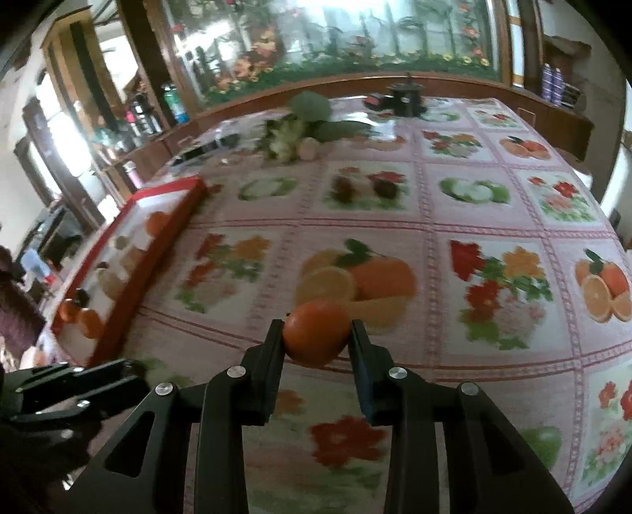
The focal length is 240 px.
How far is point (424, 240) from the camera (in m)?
0.182
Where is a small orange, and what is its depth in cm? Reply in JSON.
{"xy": [316, 329], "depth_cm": 10.0}
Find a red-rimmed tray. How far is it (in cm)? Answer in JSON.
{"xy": [115, 313], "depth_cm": 17.4}
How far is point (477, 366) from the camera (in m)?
0.113
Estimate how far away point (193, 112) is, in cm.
114.2
